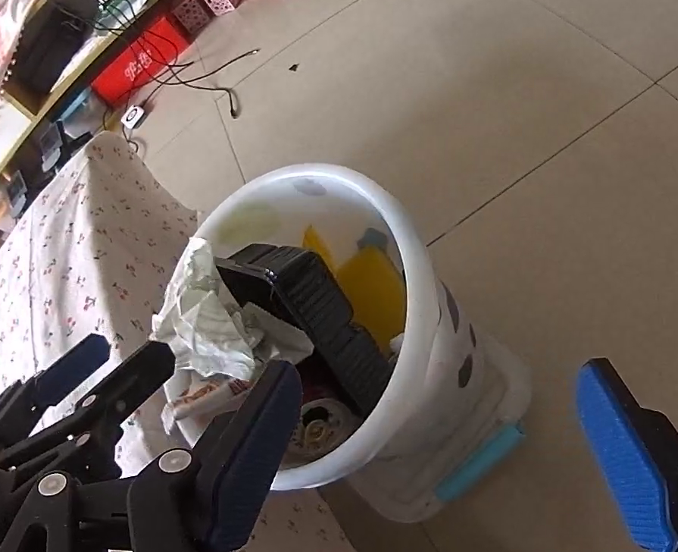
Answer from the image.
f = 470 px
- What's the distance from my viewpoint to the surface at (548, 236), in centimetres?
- 50.4 cm
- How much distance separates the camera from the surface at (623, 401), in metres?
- 0.083 m
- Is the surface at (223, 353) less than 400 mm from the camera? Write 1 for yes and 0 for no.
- 1
